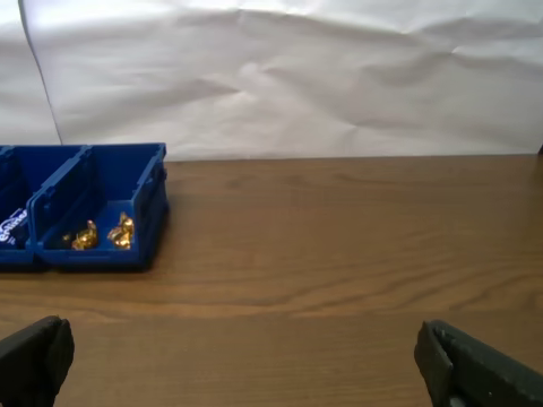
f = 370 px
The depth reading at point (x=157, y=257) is 389 mm.
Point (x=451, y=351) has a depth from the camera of 89 mm.
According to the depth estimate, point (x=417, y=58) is 560 mm from the camera.
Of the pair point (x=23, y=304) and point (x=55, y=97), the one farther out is point (x=55, y=97).
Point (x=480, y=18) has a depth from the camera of 538 mm.
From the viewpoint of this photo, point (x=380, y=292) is 353 mm away.
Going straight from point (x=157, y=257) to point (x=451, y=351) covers 343 mm.
